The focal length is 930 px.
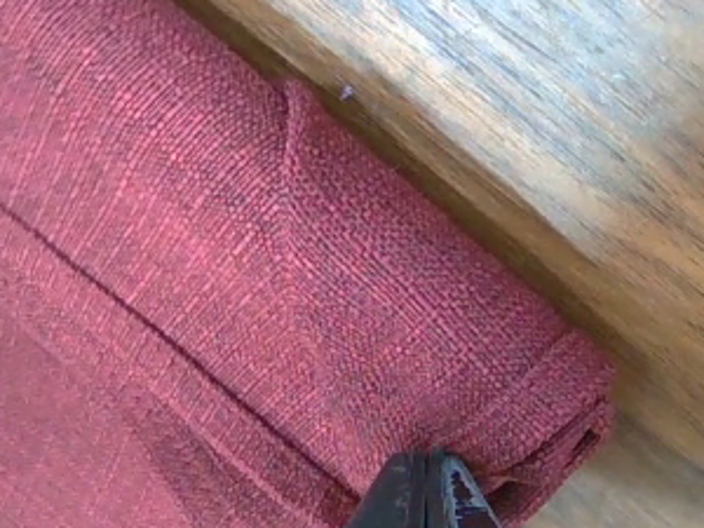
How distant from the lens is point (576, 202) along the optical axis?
0.434 feet

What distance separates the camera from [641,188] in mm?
126

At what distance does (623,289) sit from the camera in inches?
5.27

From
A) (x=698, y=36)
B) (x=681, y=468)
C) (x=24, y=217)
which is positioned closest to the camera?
(x=698, y=36)

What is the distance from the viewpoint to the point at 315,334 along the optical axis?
15.2 cm

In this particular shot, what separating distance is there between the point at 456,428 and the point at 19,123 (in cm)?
9.3

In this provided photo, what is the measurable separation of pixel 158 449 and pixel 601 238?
0.353 feet

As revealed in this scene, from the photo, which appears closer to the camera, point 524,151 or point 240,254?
point 524,151

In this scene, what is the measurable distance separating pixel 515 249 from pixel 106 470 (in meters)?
0.117

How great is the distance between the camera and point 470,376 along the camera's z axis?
0.137 meters

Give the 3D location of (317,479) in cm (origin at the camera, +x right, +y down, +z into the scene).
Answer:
(-0.6, 3.9, 16.5)

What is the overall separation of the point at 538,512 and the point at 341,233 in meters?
0.061

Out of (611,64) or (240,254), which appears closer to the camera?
(611,64)

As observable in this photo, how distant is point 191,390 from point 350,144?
0.057 metres

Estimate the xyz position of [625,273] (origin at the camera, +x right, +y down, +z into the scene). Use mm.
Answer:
(40, 1, 133)

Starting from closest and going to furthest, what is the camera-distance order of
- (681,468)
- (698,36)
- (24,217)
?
(698,36), (681,468), (24,217)

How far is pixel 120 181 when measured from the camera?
0.534 ft

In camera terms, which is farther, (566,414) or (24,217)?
(24,217)

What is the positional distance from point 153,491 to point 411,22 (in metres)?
0.120

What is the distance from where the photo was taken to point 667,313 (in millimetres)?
131

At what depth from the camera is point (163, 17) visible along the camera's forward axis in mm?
151

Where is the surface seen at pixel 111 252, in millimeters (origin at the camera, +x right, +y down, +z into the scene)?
(-43, -2, 171)

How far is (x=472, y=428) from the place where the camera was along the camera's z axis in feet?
0.456
